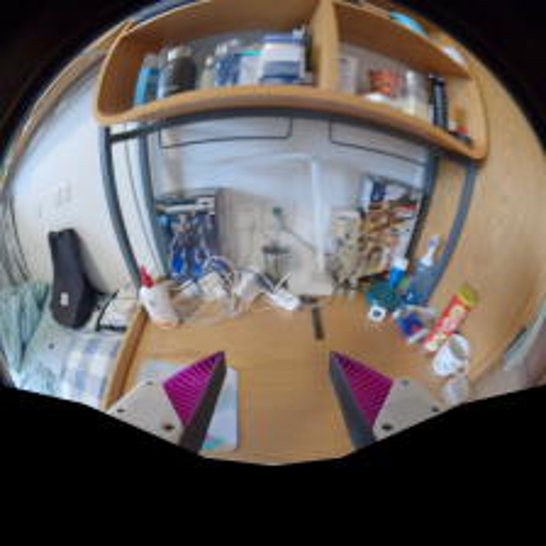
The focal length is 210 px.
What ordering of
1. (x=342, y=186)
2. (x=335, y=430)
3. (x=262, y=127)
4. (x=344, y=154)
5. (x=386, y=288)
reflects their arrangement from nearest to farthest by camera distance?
(x=335, y=430) → (x=262, y=127) → (x=344, y=154) → (x=342, y=186) → (x=386, y=288)

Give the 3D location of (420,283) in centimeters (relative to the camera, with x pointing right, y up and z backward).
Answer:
(48.0, -3.8, -57.5)

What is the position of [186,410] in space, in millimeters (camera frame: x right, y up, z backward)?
(-41, -65, -78)

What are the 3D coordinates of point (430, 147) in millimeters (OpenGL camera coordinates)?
(406, 323, -357)

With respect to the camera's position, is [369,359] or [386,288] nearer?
[369,359]

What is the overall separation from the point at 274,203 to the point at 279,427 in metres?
0.577

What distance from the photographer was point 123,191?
1.757 ft

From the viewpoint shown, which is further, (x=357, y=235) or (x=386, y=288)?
(x=386, y=288)

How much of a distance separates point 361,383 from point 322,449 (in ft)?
1.169

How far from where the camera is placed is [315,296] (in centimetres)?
65.7

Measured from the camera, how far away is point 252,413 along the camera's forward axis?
0.375 metres

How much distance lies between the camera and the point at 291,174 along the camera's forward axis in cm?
55.3

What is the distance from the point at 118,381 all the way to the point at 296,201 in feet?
2.310

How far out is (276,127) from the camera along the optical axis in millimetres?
471

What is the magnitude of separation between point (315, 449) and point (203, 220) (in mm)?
617

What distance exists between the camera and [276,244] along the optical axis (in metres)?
0.664

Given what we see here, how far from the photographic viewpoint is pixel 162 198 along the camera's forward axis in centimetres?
51.1

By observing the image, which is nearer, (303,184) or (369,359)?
(369,359)

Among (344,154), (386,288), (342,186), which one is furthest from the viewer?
(386,288)

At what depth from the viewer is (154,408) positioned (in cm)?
7.1

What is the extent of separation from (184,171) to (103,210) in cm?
37.6

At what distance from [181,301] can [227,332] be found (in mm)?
202

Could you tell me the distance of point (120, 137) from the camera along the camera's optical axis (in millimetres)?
306
